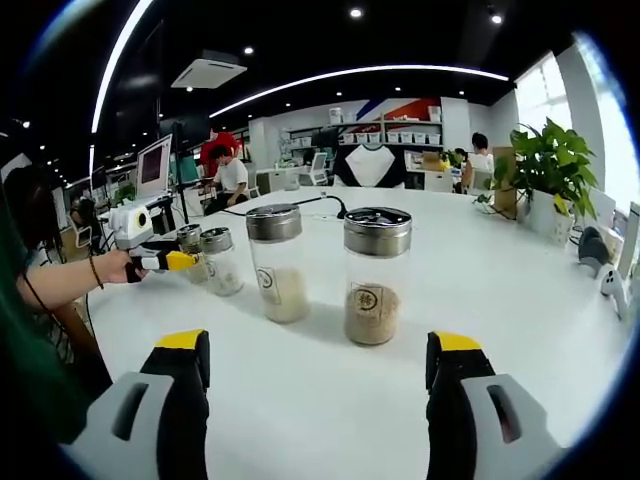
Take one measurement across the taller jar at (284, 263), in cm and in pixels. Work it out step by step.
True span ≈ 4.7 cm
Edge pixels: (255, 268), (302, 260)
Span in the image = √((302 − 255)² + (268 − 260)²) = 48 px
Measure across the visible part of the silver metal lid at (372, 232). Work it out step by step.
True span ≈ 4.8 cm
Edge pixels: (344, 232), (410, 232)
Span in the image = 410 − 344 = 66 px
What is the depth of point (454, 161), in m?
2.360
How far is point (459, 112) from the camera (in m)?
3.328
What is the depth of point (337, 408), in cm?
12.2
